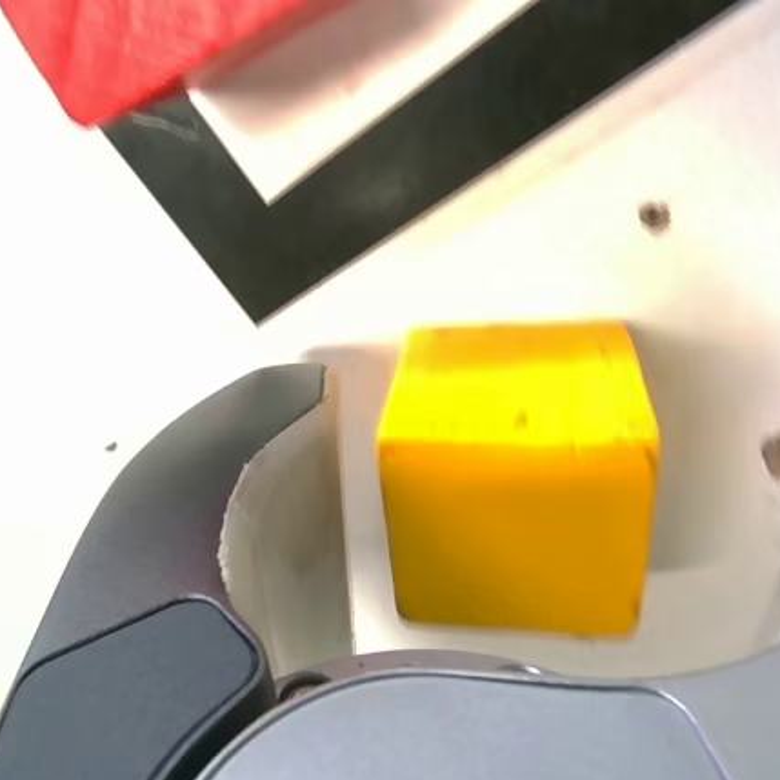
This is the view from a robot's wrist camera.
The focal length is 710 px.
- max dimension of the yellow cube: 2 inches
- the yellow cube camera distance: 4 inches
